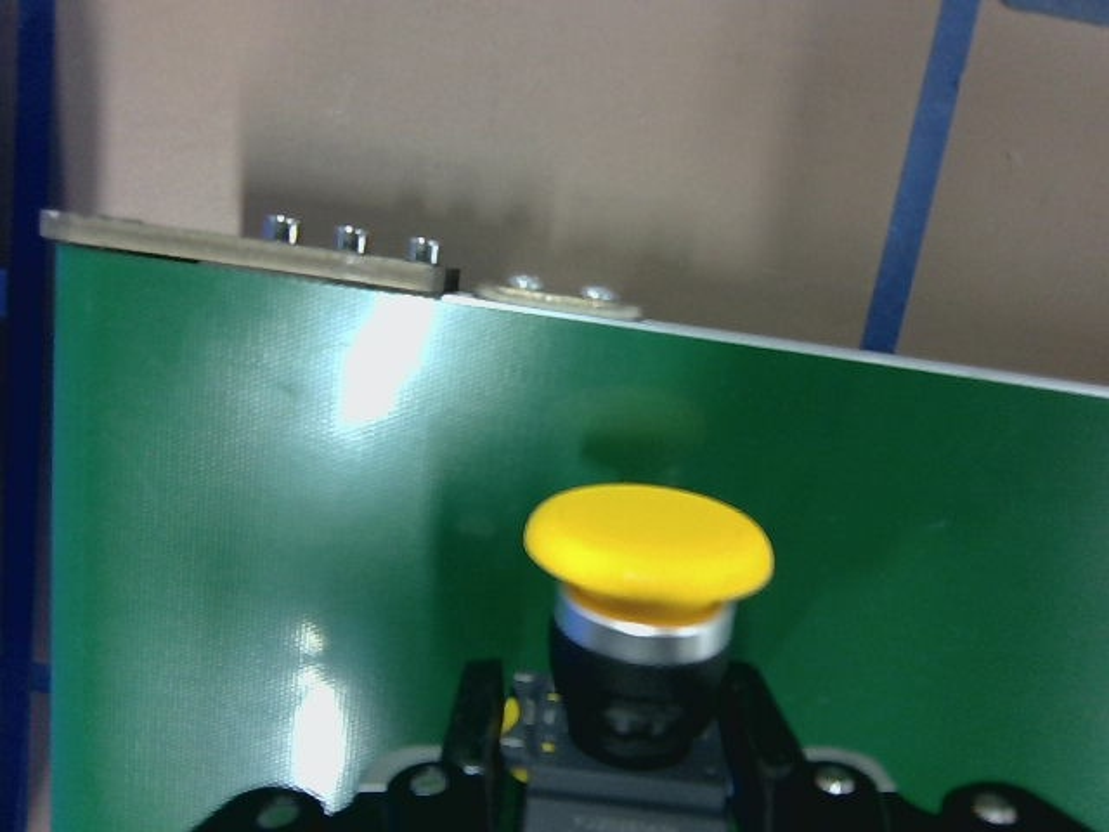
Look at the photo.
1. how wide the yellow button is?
about 4.1 cm
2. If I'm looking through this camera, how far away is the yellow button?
about 12.7 cm
